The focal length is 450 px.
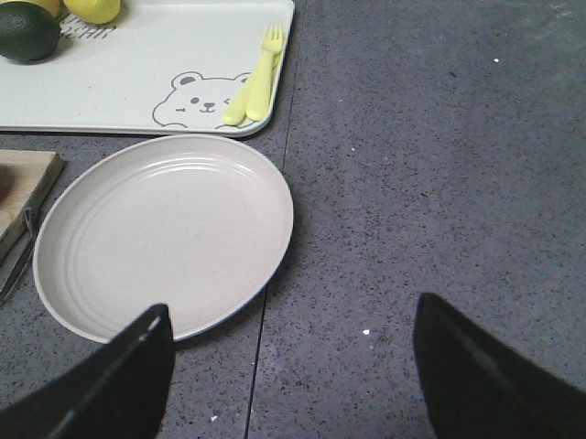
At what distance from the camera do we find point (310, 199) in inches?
15.22

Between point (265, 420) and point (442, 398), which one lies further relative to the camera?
point (265, 420)

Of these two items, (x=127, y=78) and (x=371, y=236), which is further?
(x=127, y=78)

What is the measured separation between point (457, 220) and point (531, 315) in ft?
0.288

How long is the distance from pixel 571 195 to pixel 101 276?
380 mm

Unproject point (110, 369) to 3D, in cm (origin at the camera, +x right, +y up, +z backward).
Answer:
(-3.2, -2.9, -8.2)

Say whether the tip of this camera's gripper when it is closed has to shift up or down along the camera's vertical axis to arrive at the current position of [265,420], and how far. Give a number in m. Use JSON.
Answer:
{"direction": "down", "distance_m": 0.097}

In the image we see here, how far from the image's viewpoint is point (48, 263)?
341mm

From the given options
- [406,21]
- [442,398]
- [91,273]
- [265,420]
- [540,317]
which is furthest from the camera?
[406,21]

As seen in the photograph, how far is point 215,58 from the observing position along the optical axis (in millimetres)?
529

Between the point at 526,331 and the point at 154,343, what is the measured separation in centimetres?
27.9

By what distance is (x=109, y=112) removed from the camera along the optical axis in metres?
0.480

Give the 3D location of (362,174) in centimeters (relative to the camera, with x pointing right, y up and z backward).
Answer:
(6.4, 3.1, -40.1)

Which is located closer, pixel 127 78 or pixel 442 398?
pixel 442 398

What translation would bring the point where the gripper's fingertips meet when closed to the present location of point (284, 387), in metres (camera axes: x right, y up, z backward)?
(-0.007, -0.082, -0.172)

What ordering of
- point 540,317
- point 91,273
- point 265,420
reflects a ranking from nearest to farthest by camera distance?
point 265,420 < point 540,317 < point 91,273

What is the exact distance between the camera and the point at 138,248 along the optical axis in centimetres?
36.7

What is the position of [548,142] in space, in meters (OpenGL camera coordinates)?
(0.231, 0.060, -0.408)

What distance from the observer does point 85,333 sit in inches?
11.58

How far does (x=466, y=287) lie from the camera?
12.71 inches

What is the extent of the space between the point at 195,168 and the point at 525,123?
30.9cm

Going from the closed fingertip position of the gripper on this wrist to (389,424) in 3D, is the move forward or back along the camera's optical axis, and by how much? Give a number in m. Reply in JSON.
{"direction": "forward", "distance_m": 0.154}

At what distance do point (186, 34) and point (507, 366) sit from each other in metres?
0.574

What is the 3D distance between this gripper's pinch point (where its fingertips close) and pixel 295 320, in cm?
20.6

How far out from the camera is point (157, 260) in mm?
358

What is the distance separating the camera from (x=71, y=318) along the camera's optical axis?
0.307 meters

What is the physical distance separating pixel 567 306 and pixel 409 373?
120 millimetres
